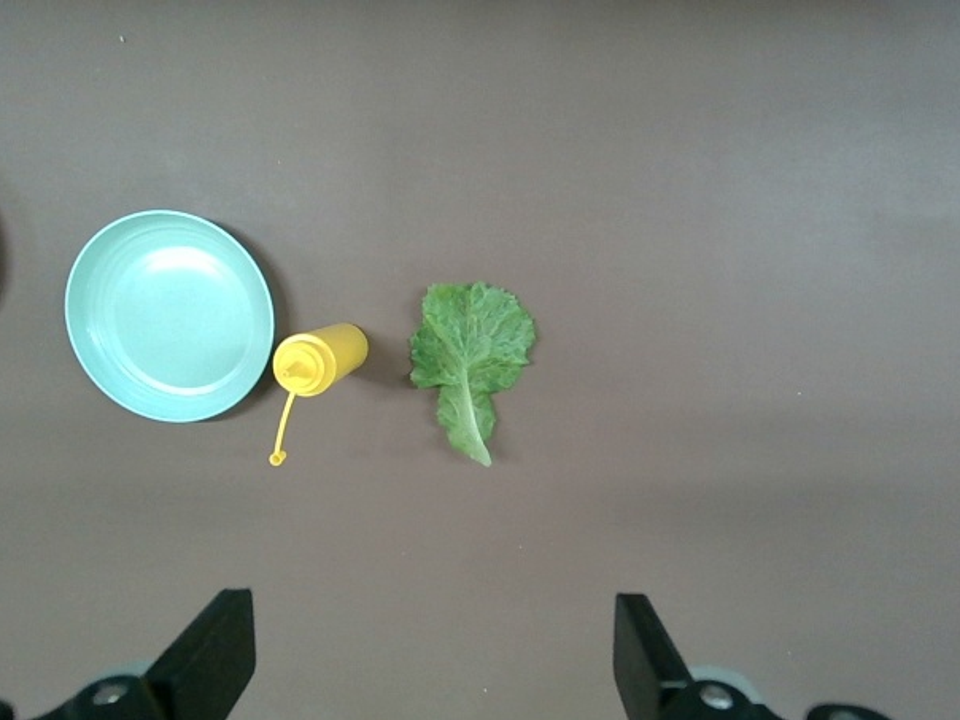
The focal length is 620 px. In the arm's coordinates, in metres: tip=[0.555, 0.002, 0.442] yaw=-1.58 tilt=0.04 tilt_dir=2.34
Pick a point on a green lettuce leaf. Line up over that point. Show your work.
Green lettuce leaf: at (472, 360)
Spot straight below the gripper: (478, 381)
Offset right in the image ~ -0.005 m
Offset up in the image ~ 0.021 m
Image right, in the arm's axes = (cos(yaw), sin(yaw)) = (cos(-1.58), sin(-1.58)) = (-0.009, -1.000)
Image up, in the arm's axes = (-sin(yaw), cos(yaw)) = (1.000, -0.009)
Move = offset right * image right + offset up * image up = -0.005 * (-0.009, -1.000) + 0.021 * (1.000, -0.009) = (0.021, 0.005) m
Goal = tip + move = (0.555, 0.002) + (0.021, 0.005) = (0.576, 0.007) m
Length of the move = sqrt(0.021**2 + 0.005**2) = 0.022 m
Lined up to begin with (within 0.02 m)? 0.022 >= 0.02, so no
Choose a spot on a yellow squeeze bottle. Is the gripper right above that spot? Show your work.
Yellow squeeze bottle: at (320, 360)
Spot straight below the gripper: (478, 381)
Offset right in the image ~ -0.113 m
Offset up in the image ~ 0.036 m
Image right, in the arm's axes = (cos(yaw), sin(yaw)) = (cos(-1.58), sin(-1.58)) = (-0.009, -1.000)
Image up, in the arm's axes = (-sin(yaw), cos(yaw)) = (1.000, -0.009)
Move = offset right * image right + offset up * image up = -0.113 * (-0.009, -1.000) + 0.036 * (1.000, -0.009) = (0.037, 0.113) m
Goal = tip + move = (0.555, 0.002) + (0.037, 0.113) = (0.592, 0.115) m
Length of the move = sqrt(0.037**2 + 0.113**2) = 0.119 m
Lined up (within 0.02 m)? 0.119 >= 0.02, so no
